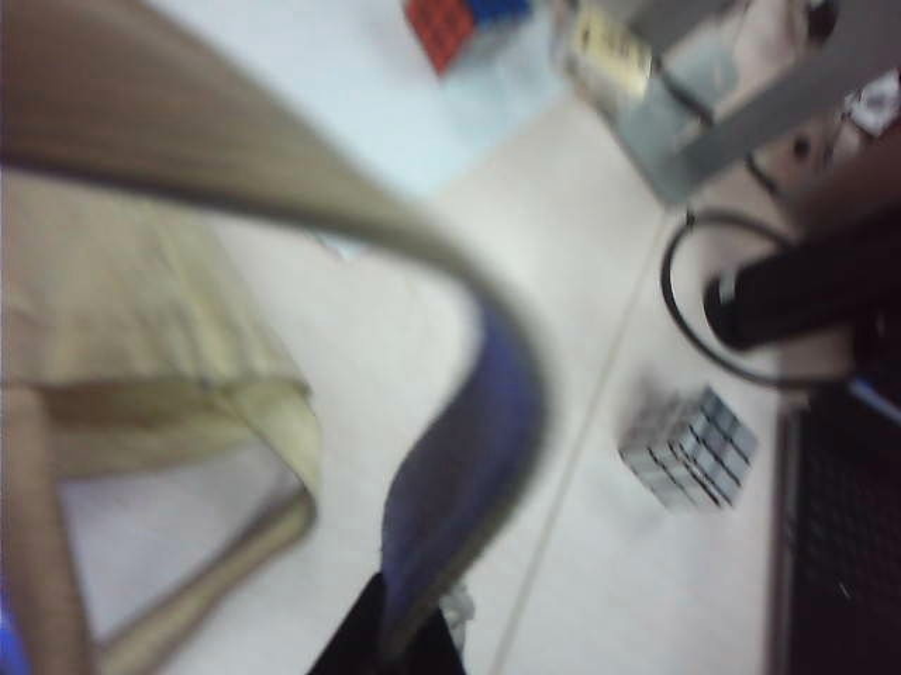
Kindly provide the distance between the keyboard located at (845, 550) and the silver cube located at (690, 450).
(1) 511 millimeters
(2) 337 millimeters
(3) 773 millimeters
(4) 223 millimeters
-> 4
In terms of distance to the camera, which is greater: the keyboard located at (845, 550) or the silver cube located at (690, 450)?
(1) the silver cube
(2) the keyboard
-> 2
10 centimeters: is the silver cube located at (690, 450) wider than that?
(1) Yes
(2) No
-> 2
